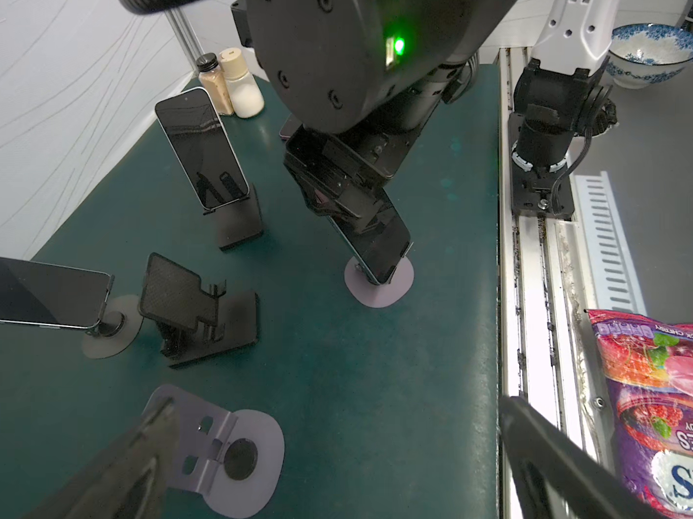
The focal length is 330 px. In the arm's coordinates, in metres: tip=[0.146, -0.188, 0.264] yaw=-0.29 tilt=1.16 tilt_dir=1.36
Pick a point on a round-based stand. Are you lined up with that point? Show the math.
Round-based stand: at (375, 297)
Going straight down, the gripper lands at: (387, 483)
Gap right in the image: about 0.004 m
Gap up in the image: about 0.171 m
Image right, in the arm's axes = (cos(yaw), sin(yaw)) = (cos(-0.29), sin(-0.29)) = (0.958, -0.286)
Image up, in the arm's axes = (-sin(yaw), cos(yaw)) = (0.286, 0.958)
Move = gap right * image right + gap up * image up = 0.004 * (0.958, -0.286) + 0.171 * (0.286, 0.958) = (0.053, 0.163) m
Target = tip + move = (0.146, -0.188) + (0.053, 0.163) = (0.199, -0.025) m
Length of the move = sqrt(0.053^2 + 0.163^2) = 0.171 m
Lined up (within 0.02 m)? 0.171 >= 0.02, so no
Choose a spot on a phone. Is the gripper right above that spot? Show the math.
Phone: at (189, 119)
Going straight down, the gripper lands at: (387, 483)
Gap right in the image: about -0.208 m
Gap up in the image: about 0.351 m
Image right, in the arm's axes = (cos(yaw), sin(yaw)) = (cos(-0.29), sin(-0.29)) = (0.958, -0.286)
Image up, in the arm's axes = (-sin(yaw), cos(yaw)) = (0.286, 0.958)
Move = gap right * image right + gap up * image up = -0.208 * (0.958, -0.286) + 0.351 * (0.286, 0.958) = (-0.099, 0.396) m
Target = tip + move = (0.146, -0.188) + (-0.099, 0.396) = (0.047, 0.208) m
Length of the move = sqrt((-0.099)^2 + 0.396^2) = 0.408 m
Lined up (within 0.02 m)? 0.408 >= 0.02, so no
